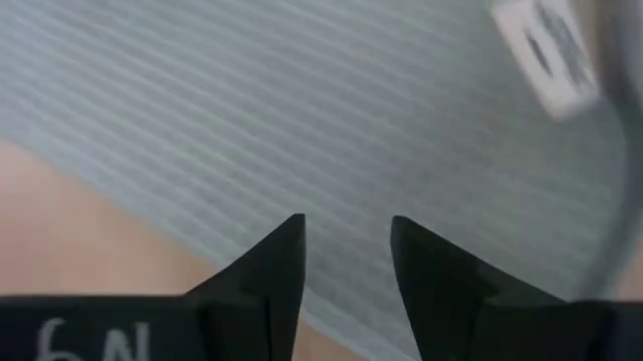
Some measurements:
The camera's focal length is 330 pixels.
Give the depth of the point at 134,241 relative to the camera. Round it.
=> About 14 centimeters.
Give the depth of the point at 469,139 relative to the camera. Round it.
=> About 12 centimeters.
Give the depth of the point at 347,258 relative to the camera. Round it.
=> About 12 centimeters.
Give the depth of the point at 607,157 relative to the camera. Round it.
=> About 11 centimeters.
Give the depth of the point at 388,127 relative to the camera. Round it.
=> About 12 centimeters.
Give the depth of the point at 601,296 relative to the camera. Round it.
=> About 11 centimeters.
